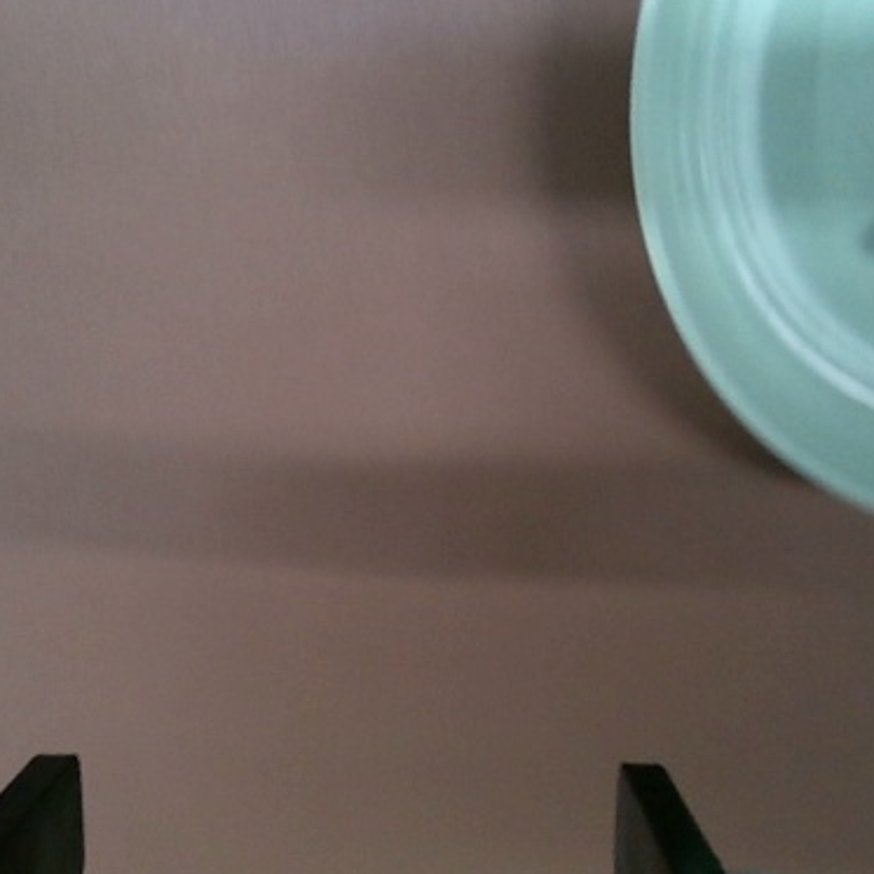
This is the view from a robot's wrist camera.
(1) Where is the green plate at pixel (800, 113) left-right relative to the gripper fingers, and how far (cm)? No need to be exact. Write numbers in words.
Solution: Nine centimetres to the right.
(2) The green plate: how far in front of the fingers, along the direction the hand points (cm)? No need to be exact. Write numbers in words.
Solution: Four centimetres.
(3) In the picture from the camera on the wrist, what's the up/down difference between the green plate and the gripper's direction line (cm)? No need to be exact. Write numbers in words.
Solution: Thirteen centimetres up.
